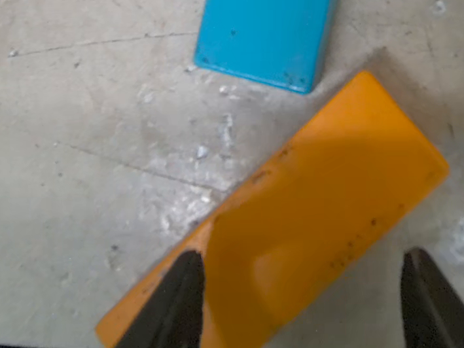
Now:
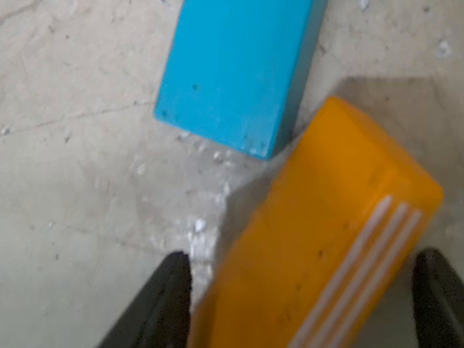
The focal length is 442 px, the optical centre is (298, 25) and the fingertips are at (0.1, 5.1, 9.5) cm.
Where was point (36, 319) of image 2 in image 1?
[36, 231]
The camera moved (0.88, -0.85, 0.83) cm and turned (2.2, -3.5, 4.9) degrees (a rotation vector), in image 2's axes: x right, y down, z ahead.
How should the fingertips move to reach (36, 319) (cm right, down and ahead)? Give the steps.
In image 1: (36, 231)
Lens distortion: small, but non-square pixels can throw off triangulation
Depth ≈ 11.7 cm
Right of the camera ≈ -6.9 cm
Down from the camera ≈ 7.3 cm
Offset = (right, down, depth) − fingertips = (-6.9, 7.3, 11.7) − (0.1, 5.1, 9.5) = (-7.0, 2.2, 2.2) cm
Between the fingers? no
